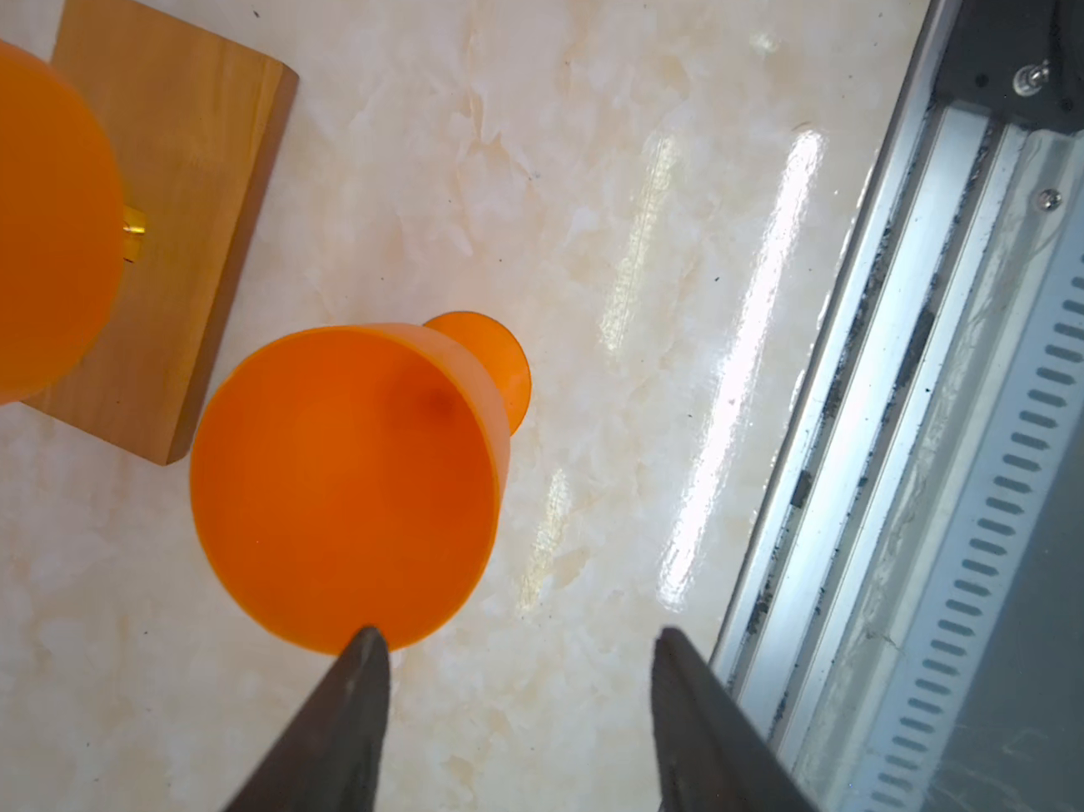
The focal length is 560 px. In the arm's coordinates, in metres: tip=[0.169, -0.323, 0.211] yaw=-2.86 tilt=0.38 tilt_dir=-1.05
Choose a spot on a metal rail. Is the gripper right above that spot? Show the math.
Metal rail: at (950, 448)
Going straight down, the gripper lands at: (544, 400)
Error right in the image ≈ 0.211 m
Error up in the image ≈ -0.020 m
Image right, in the arm's axes = (cos(yaw), sin(yaw)) = (cos(-2.86), sin(-2.86)) = (-0.961, -0.278)
Image up, in the arm's axes = (-sin(yaw), cos(yaw)) = (0.278, -0.961)
Move = error right × image right + error up × image up = 0.211 × (-0.961, -0.278) + (-0.020) × (0.278, -0.961) = (-0.208, -0.039) m
Goal = tip + move = (0.169, -0.323) + (-0.208, -0.039) = (-0.039, -0.362) m
Length of the move = √((-0.208)² + (-0.039)²) = 0.212 m
Lined up (within 0.02 m)? 0.212 ≥ 0.02, so no
